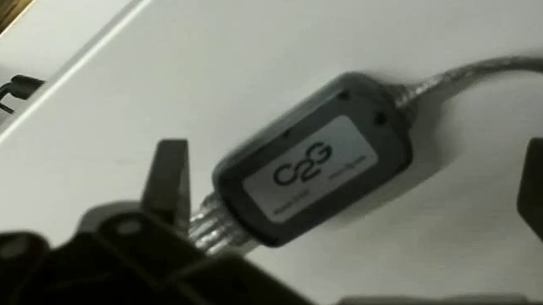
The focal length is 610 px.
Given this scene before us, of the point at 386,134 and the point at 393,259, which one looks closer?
the point at 386,134

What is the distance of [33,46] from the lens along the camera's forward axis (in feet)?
1.781

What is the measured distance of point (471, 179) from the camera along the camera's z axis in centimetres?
19.7

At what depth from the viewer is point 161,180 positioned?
13.4cm

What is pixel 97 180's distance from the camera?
7.52 inches

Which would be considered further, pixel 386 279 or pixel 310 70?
pixel 386 279

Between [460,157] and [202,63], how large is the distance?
3.36 inches

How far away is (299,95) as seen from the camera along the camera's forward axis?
6.93 inches

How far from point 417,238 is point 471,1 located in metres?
0.085

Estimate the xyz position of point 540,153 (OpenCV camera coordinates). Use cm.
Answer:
(6.7, 0.0, 15.4)

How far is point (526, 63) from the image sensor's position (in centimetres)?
16.8

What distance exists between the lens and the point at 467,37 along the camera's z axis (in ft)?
0.549

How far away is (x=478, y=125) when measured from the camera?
0.185 meters

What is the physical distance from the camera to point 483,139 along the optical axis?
7.40 inches

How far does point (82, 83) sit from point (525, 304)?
0.417ft

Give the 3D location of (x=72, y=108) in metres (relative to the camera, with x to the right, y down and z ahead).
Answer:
(-0.058, -0.013, 0.177)

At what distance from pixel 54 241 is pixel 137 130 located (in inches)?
2.10

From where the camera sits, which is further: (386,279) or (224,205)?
(386,279)

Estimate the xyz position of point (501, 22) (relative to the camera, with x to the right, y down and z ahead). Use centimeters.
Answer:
(6.2, -3.5, 16.5)

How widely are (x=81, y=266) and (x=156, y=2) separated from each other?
0.253 ft
